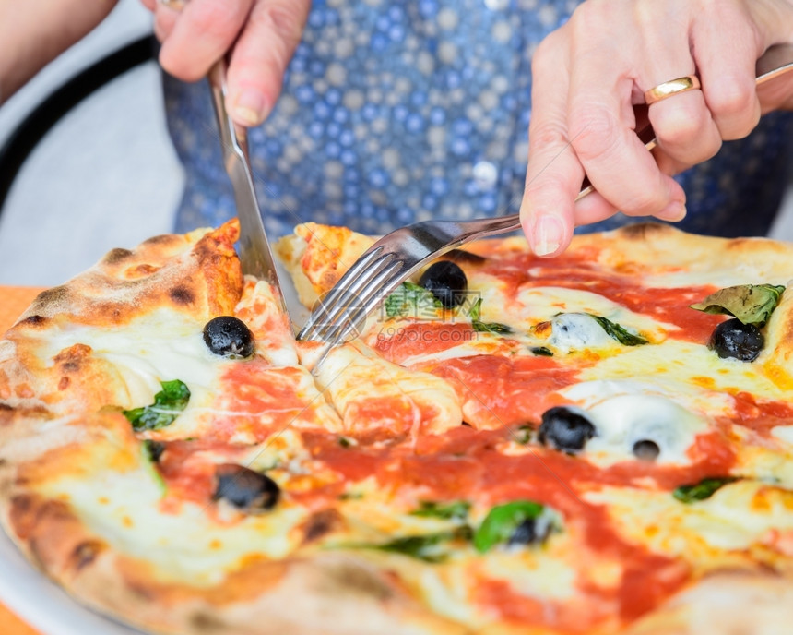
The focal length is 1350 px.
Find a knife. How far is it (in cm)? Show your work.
Position in the image: (244, 188)
Opposite edges: (213, 65), (290, 323)
Apparent size = sqrt((290 - 213)**2 + (323 - 65)**2) = 269 px
True size ~ 10.1 cm
Depth = focal length * true size / apparent size = 1350 * 10.1 / 269 = 50.7 cm
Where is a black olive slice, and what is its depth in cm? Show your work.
Position in the image: (245, 487)
Opposite edges: (215, 477), (278, 498)
Apparent size = sqrt((278 - 215)**2 + (498 - 477)**2) = 66 px
True size ~ 1.9 cm
Depth = focal length * true size / apparent size = 1350 * 1.9 / 66 = 38.9 cm
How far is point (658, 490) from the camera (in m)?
0.40
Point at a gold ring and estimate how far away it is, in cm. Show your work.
Position in the image: (671, 89)
Opposite edges: (645, 98), (698, 79)
Apparent size = sqrt((698 - 645)**2 + (98 - 79)**2) = 56 px
True size ~ 2.0 cm
Depth = focal length * true size / apparent size = 1350 * 2.0 / 56 = 48.2 cm
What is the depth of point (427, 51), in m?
0.62
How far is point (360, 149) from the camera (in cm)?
64.2
